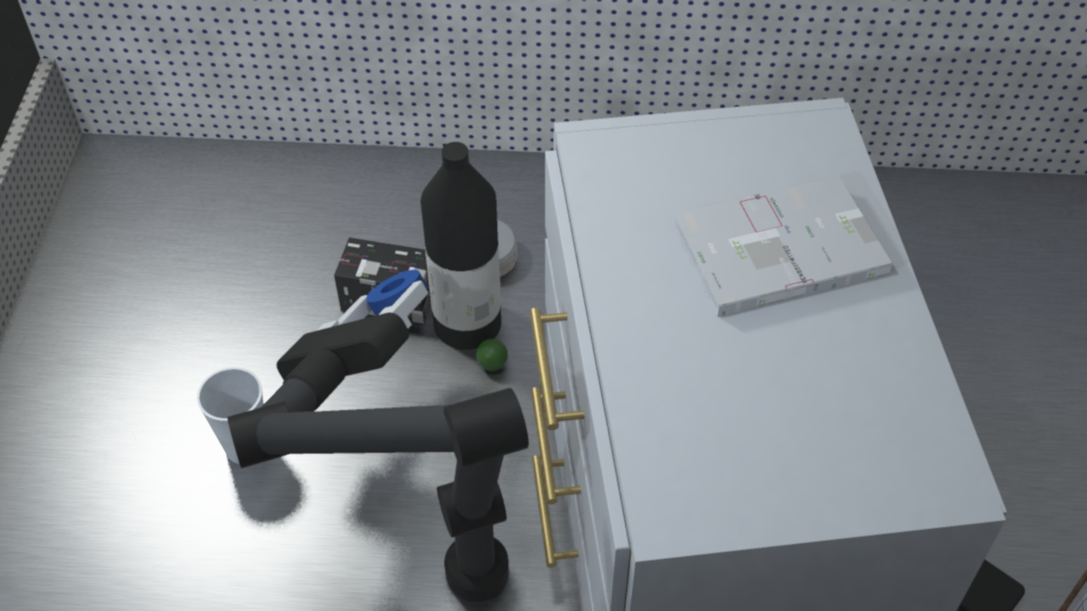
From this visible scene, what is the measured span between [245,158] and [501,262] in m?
0.434

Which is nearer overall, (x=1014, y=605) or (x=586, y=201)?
(x=586, y=201)

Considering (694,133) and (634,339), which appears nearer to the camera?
(634,339)

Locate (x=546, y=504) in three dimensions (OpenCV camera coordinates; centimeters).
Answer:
(0.3, 21.9, 146.9)

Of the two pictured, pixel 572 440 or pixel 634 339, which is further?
pixel 572 440

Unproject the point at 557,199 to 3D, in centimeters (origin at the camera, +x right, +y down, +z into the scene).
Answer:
(1.4, -10.4, 131.5)

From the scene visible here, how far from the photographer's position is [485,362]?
1.653 meters

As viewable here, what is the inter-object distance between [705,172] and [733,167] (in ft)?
0.095

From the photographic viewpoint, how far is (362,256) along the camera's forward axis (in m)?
1.698

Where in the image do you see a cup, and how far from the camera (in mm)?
(228, 400), 1578 mm

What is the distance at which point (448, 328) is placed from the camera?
167.2 centimetres

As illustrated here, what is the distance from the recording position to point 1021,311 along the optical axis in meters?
1.736

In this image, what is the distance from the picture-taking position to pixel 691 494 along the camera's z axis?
3.571 feet

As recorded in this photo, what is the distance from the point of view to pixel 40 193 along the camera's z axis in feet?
5.925

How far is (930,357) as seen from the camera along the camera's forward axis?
3.853ft

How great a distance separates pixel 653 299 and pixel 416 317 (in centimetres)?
56.4

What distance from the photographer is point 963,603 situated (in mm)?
1471

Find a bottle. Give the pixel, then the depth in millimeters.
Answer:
(462, 251), 1549 millimeters

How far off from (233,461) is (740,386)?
0.703m
